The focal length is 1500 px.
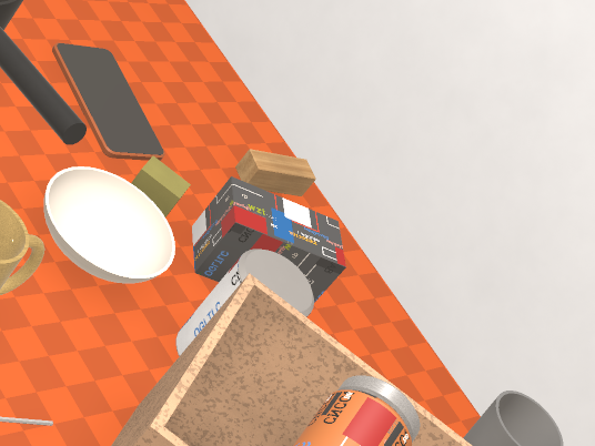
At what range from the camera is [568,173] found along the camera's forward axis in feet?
4.981

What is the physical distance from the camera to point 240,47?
1798 millimetres

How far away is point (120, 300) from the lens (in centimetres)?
127.9

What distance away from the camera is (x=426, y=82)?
5.326ft

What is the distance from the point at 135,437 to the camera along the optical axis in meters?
0.985

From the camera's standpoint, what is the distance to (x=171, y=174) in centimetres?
137.3

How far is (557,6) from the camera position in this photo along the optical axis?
151.2 cm

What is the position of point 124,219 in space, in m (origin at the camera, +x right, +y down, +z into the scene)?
(-0.155, -0.003, 1.340)

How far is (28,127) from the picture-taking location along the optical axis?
1.368 meters

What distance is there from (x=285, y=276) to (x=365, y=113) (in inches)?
18.72

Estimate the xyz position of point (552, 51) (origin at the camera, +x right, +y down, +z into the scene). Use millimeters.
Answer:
(256, -172, 1520)

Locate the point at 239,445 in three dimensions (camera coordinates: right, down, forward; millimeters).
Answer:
(-46, 175, 1183)

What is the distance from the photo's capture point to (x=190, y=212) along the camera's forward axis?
1.422m

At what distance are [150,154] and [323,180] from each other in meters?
0.341
